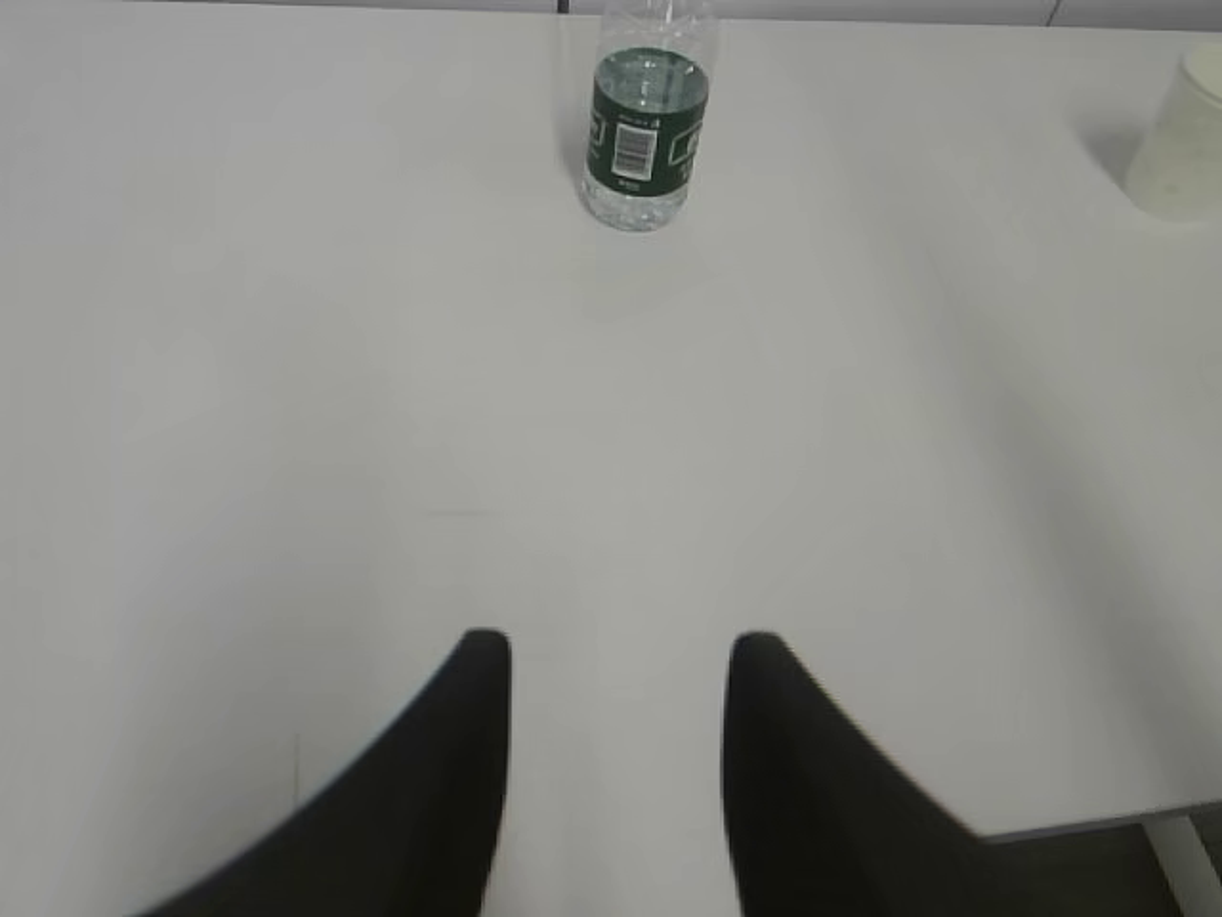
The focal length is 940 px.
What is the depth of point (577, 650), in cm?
38.3
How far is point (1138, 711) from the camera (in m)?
0.384
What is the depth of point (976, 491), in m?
0.445
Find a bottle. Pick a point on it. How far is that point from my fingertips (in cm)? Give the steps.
Where the fingertips would meet: at (628, 674), depth ≈ 12.0 cm
Bottle: at (659, 42), depth ≈ 46.7 cm
Ahead = object depth − fingertip depth = 46.7 − 12.0 = 34.7 cm
Right of the fingertips ≈ 2.2 cm
Down from the fingertips ≈ -22.2 cm
Total distance = √(ahead² + right² + down²) = √(34.7² + 2.2² + (-22.2)²) = 41.3 cm
